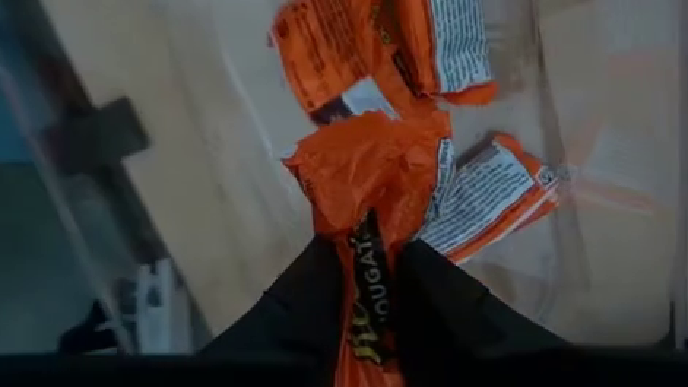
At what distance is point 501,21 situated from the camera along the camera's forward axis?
182 mm

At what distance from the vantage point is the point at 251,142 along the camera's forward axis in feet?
0.70

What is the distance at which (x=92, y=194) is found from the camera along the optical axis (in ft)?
0.77

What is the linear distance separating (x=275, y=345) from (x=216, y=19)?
6.62 inches

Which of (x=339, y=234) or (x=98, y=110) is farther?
(x=98, y=110)

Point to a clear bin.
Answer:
[202,78]

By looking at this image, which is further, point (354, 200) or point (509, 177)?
point (509, 177)

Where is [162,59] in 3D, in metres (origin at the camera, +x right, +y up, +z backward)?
(-0.081, 0.060, -0.202)

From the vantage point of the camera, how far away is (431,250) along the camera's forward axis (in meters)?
0.10

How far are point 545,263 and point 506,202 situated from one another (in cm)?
4.9

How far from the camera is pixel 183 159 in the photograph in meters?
0.22

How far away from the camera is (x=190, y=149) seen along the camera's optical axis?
8.64 inches

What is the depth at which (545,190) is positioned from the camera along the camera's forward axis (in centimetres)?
20.1

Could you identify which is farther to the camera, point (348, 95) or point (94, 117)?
point (94, 117)

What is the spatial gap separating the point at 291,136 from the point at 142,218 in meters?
0.09

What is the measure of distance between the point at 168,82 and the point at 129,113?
0.085 ft

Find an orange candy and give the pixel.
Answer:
(365, 196)

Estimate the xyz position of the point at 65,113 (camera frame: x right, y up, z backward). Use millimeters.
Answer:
(-134, 39, -216)

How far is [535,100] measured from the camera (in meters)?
0.20
